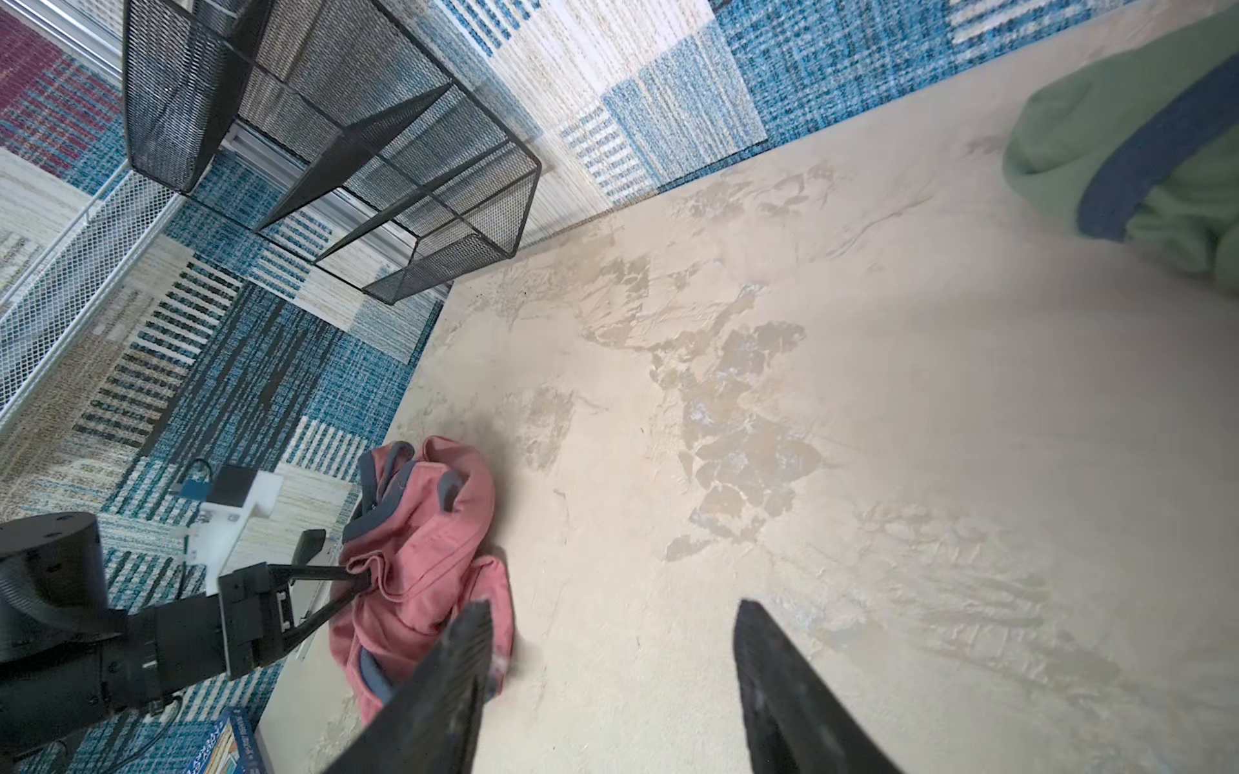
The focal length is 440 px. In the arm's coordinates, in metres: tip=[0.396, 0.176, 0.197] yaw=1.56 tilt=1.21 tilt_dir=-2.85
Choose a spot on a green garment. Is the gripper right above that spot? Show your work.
Green garment: pixel (1077, 119)
Going straight down, the gripper lands at: (845, 680)
Error right in the image ≈ 0.160 m
Error up in the image ≈ 0.159 m
Image right, in the arm's axes = (cos(yaw), sin(yaw)) = (cos(1.56), sin(1.56)) = (0.011, 1.000)
Image up, in the arm's axes = (-sin(yaw), cos(yaw)) = (-1.000, 0.011)
Move = error right × image right + error up × image up = 0.160 × (0.011, 1.000) + 0.159 × (-1.000, 0.011) = (-0.157, 0.162) m
Goal = tip + move = (0.396, 0.176) + (-0.157, 0.162) = (0.239, 0.338) m
Length of the move = √((-0.157)² + 0.162²) = 0.226 m
Lined up (within 0.02 m)? 0.226 ≥ 0.02, so no
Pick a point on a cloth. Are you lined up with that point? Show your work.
Cloth: pixel (428, 495)
Going straight down, the gripper lands at: (845, 680)
Error right in the image ≈ -0.304 m
Error up in the image ≈ 0.148 m
Image right, in the arm's axes = (cos(yaw), sin(yaw)) = (cos(1.56), sin(1.56)) = (0.011, 1.000)
Image up, in the arm's axes = (-sin(yaw), cos(yaw)) = (-1.000, 0.011)
Move = error right × image right + error up × image up = -0.304 × (0.011, 1.000) + 0.148 × (-1.000, 0.011) = (-0.151, -0.302) m
Goal = tip + move = (0.396, 0.176) + (-0.151, -0.302) = (0.245, -0.126) m
Length of the move = √((-0.151)² + (-0.302)²) = 0.338 m
Lined up (within 0.02 m)? 0.338 ≥ 0.02, so no
